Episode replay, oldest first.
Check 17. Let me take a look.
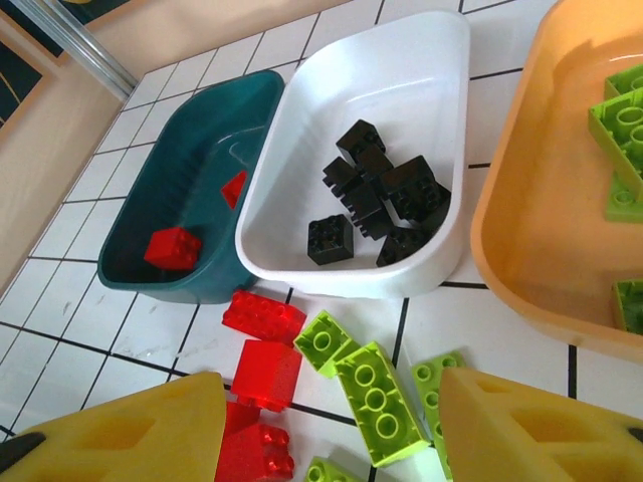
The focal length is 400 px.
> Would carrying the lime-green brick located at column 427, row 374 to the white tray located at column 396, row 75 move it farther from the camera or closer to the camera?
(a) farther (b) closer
(a) farther
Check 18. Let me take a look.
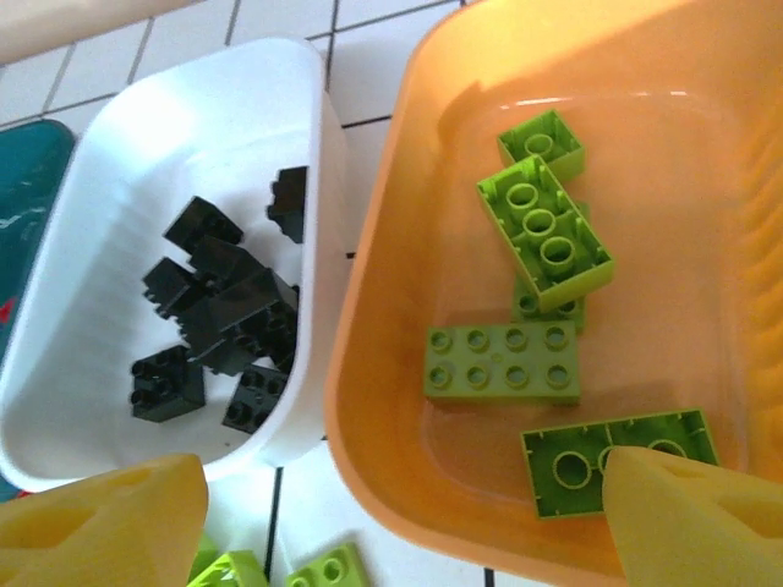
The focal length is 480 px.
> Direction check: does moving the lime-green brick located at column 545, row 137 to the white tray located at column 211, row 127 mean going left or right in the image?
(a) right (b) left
(b) left
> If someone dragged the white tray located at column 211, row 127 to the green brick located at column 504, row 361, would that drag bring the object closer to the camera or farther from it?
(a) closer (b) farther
(a) closer
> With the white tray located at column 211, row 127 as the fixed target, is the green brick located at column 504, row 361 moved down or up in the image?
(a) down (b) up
(b) up
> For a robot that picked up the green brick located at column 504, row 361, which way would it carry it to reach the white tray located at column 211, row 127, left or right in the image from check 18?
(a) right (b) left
(b) left
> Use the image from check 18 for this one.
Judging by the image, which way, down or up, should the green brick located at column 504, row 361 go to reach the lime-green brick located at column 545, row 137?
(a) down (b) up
(b) up
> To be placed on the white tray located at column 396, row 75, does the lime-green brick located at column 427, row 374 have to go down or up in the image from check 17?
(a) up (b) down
(a) up
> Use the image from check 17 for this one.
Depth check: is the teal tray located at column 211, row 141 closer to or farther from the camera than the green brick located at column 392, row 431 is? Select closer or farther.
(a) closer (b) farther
(b) farther
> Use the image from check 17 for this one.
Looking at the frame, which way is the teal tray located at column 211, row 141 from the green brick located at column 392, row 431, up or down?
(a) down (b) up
(b) up
